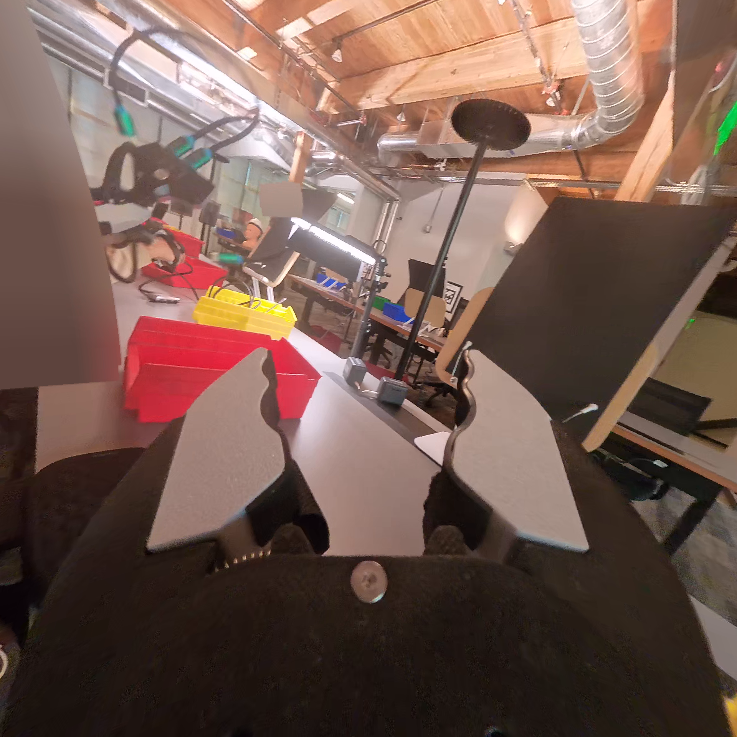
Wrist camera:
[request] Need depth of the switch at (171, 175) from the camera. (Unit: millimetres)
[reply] Roughly 363 millimetres.
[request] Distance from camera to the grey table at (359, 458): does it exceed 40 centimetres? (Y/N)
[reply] Y
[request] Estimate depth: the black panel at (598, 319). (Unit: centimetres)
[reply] Approximately 54 centimetres.
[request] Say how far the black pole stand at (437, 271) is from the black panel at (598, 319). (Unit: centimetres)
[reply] Around 133 centimetres, point to point.
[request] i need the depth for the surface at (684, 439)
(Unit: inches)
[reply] Depth: 68 inches.
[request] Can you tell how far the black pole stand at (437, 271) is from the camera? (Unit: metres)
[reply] 1.78 metres.
